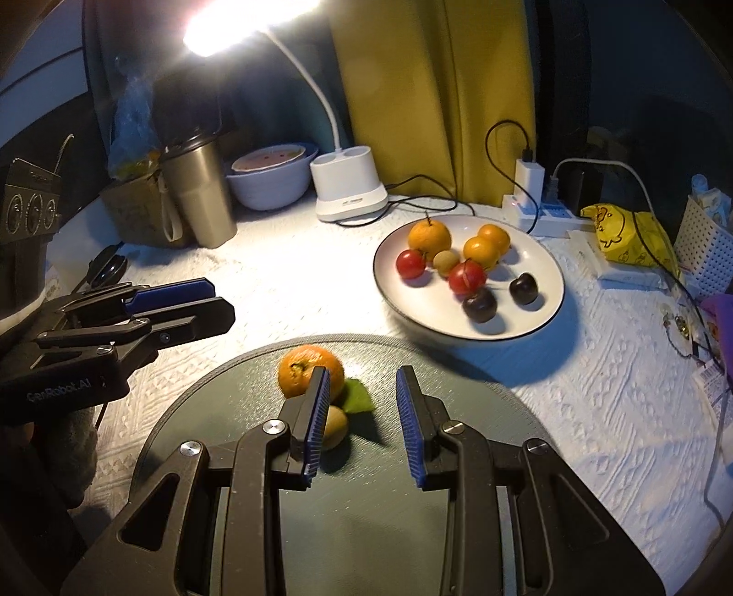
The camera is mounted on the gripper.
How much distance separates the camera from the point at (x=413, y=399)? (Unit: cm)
9.5 centimetres.
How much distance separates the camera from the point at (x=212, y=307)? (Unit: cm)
12.3 centimetres.
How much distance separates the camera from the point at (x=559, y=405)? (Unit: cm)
15.6 centimetres.
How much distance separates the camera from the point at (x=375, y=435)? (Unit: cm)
16.5 centimetres.
